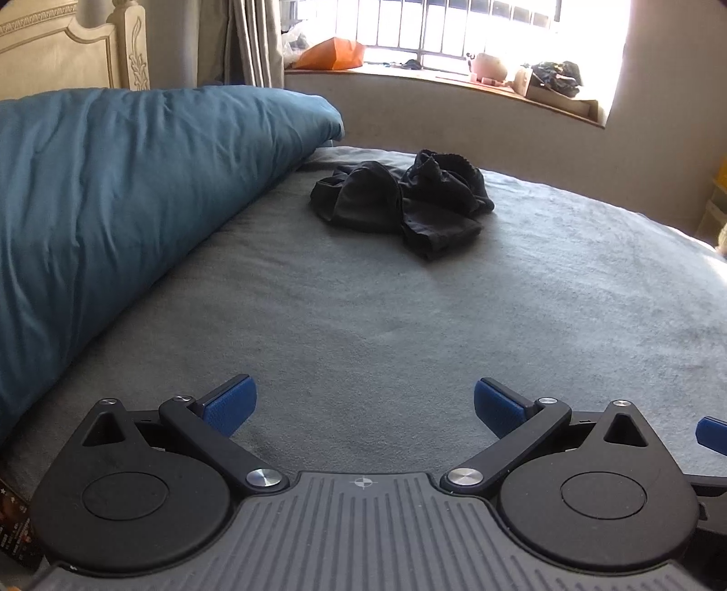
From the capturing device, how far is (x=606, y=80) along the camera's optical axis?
95.7 centimetres

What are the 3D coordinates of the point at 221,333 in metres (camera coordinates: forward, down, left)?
(0.324, 0.034, 0.148)

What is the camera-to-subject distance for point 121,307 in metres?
0.297

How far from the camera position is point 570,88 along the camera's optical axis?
1.109 metres

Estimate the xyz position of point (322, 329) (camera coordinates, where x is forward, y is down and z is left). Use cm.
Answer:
(34.0, 3.0, 4.4)

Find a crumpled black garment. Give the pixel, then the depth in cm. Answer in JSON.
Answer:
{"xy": [400, 200], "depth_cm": 47.1}

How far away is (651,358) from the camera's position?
0.320 meters

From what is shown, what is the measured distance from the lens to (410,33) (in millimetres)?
1481

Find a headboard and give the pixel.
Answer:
(68, 50)

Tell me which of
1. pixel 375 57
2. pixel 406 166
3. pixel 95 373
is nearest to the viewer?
pixel 95 373

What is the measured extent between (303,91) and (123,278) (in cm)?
126.1

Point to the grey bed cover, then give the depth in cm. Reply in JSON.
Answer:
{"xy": [364, 318], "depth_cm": 35.5}

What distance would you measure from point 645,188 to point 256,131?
5.301 feet

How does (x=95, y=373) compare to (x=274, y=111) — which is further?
(x=274, y=111)

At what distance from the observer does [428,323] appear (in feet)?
1.165

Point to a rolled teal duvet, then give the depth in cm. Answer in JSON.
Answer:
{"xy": [114, 205], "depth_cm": 27.2}

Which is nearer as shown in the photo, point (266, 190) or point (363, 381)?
point (363, 381)

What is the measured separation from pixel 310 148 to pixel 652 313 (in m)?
0.641

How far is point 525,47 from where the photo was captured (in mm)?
1374

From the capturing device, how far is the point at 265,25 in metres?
0.908

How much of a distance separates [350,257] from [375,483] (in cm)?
38.1
